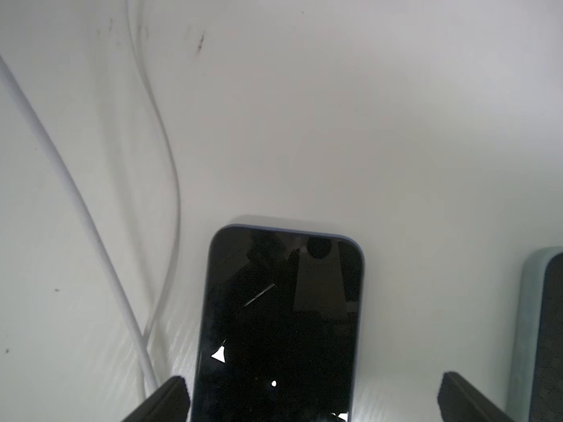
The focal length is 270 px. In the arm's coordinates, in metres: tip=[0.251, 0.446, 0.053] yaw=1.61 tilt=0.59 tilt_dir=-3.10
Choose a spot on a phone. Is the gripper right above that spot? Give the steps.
Phone: at (284, 334)
Spot straight below the gripper: (313, 363)
Gap right in the picture ≈ -0.014 m
Gap up in the picture ≈ 0.012 m
Picture right, in the arm's axes = (cos(yaw), sin(yaw)) = (cos(1.61), sin(1.61)) = (-0.039, 0.999)
Picture up, in the arm's axes = (-sin(yaw), cos(yaw)) = (-0.999, -0.039)
Move = gap right × picture right + gap up × picture up = -0.014 × (-0.039, 0.999) + 0.012 × (-0.999, -0.039) = (-0.011, -0.014) m
New position = tip + move = (0.251, 0.446) + (-0.011, -0.014) = (0.240, 0.432) m
Distance to move = √((-0.011)² + (-0.014)²) = 0.018 m
Lined up (within 0.02 m)? 0.018 < 0.02, so yes
